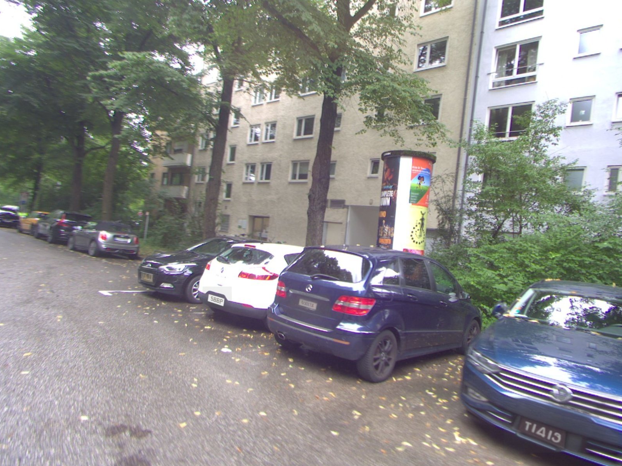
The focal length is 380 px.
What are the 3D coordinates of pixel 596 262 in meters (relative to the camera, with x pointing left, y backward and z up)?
(-5.52, -7.10, -0.55)

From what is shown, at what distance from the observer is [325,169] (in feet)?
40.2

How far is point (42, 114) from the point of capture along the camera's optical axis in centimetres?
2640

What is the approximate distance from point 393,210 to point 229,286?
5.44 meters

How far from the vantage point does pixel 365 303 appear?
432 centimetres

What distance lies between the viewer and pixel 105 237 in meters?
15.6

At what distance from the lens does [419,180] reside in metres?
10.1

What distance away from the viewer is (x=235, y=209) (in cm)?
2945

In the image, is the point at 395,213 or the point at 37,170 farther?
the point at 37,170

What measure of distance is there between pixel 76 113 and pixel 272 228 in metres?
14.6

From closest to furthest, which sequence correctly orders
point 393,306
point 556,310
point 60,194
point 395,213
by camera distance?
point 393,306 → point 556,310 → point 395,213 → point 60,194

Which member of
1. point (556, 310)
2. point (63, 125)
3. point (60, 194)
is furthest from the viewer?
point (60, 194)

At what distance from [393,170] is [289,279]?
618 cm

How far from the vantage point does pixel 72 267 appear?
11.5m

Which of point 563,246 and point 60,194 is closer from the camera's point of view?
point 563,246

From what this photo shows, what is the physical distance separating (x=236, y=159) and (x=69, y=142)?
10.9 m

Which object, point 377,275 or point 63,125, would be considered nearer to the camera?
point 377,275

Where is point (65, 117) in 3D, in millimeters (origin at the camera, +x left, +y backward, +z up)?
(16655, -27374, 7596)

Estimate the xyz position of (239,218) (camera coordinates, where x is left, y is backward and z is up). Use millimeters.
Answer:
(5295, -29029, 1075)

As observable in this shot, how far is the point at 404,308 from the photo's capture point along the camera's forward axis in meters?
4.76

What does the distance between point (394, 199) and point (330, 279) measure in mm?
6126

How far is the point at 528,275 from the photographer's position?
7.93 meters

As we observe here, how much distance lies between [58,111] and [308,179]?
56.0ft
